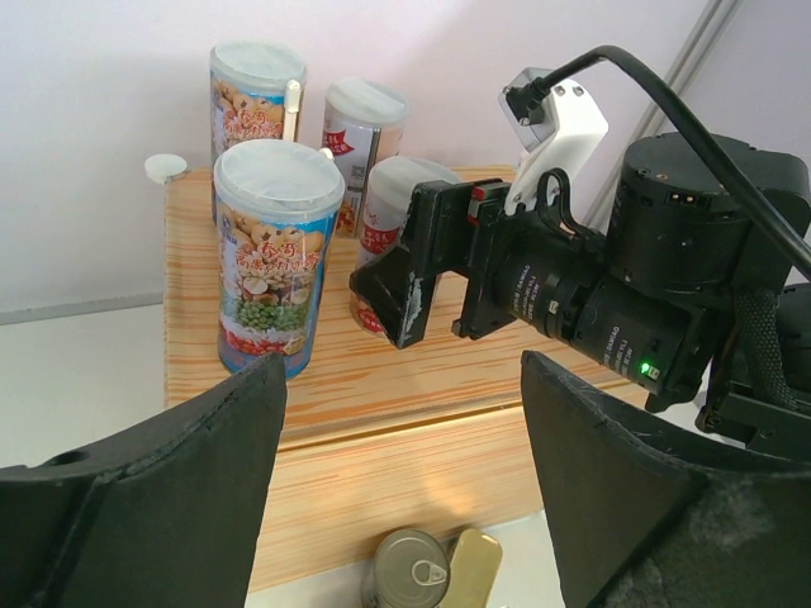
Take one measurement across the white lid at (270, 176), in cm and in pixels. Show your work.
Real span: about 6.4 cm
Edges: (216, 162), (342, 195)
Apparent span = sqrt((342 - 216)^2 + (195 - 162)^2) = 130 px
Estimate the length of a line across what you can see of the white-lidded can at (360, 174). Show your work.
Real span: about 13.0 cm
Edges: (355, 236), (368, 82)
Apparent span = sqrt((368 - 355)^2 + (236 - 82)^2) = 155 px
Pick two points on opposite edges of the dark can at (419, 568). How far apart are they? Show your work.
Real span: about 7.6 cm
Edges: (370, 568), (449, 568)
Apparent span = 449 - 370 = 79 px
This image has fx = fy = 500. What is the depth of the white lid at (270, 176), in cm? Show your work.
Depth = focal length * real span / apparent span = 500 * 6.4 / 130 = 24.6 cm
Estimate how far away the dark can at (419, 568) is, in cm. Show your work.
Depth = focal length * real span / apparent span = 500 * 7.6 / 79 = 48.1 cm
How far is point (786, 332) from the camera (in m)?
0.21
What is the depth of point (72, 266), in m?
0.66
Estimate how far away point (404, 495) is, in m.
0.42
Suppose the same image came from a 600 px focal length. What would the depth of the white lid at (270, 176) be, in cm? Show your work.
Depth = focal length * real span / apparent span = 600 * 6.4 / 130 = 29.5 cm
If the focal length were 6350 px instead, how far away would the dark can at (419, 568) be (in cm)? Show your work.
Depth = focal length * real span / apparent span = 6350 * 7.6 / 79 = 610.9 cm
